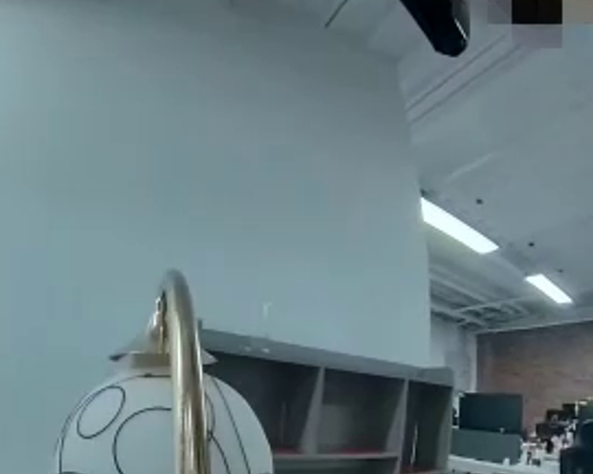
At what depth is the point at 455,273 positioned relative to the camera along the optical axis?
4.248 m

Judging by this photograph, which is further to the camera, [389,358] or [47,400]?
[389,358]

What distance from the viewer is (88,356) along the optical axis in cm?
58.9

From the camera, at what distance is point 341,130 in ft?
4.420

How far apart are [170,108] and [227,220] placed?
0.389m

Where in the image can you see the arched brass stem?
(181, 409)

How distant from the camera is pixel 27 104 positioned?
0.742 meters

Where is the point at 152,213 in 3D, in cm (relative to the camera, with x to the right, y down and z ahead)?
(-35.3, -7.3, 80.6)

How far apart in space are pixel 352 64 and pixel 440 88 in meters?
0.740

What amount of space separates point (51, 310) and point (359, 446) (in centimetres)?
90.9

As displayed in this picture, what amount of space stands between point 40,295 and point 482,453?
11.025ft

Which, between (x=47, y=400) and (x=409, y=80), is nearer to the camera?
(x=47, y=400)

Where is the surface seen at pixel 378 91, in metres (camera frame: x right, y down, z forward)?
(0.395, -0.679, 1.646)

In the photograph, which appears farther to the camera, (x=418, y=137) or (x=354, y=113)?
(x=418, y=137)

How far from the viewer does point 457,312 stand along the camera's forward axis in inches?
199.61

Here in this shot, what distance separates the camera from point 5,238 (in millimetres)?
585

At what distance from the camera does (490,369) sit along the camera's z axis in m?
5.288

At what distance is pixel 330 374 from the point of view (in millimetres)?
908
